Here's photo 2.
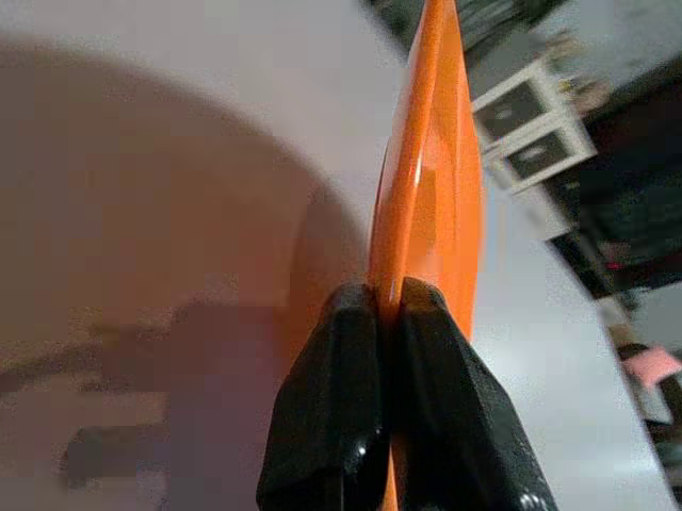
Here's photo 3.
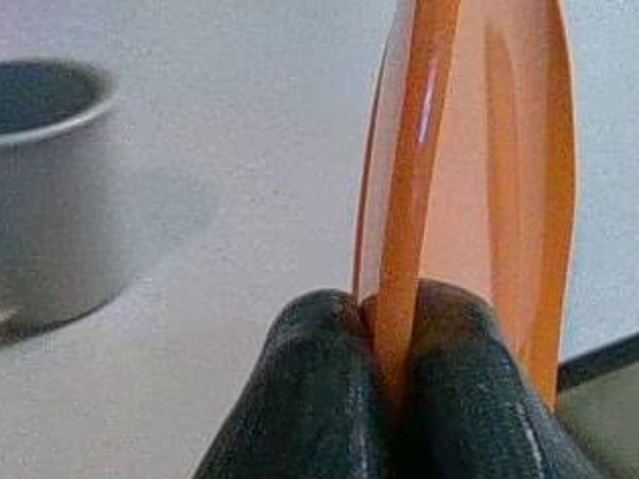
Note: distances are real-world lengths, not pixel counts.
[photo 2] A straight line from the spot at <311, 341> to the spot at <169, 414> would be 7.2cm long.
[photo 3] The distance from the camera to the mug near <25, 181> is 27.5cm.
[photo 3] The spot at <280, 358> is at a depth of 7.3cm.
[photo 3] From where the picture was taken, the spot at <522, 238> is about 21.2cm away.
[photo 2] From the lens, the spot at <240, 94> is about 22.2cm away.
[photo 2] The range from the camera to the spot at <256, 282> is 17.5cm.
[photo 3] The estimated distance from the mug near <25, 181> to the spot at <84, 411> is 8.0cm.
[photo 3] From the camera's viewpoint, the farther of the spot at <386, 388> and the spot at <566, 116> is the spot at <566, 116>.
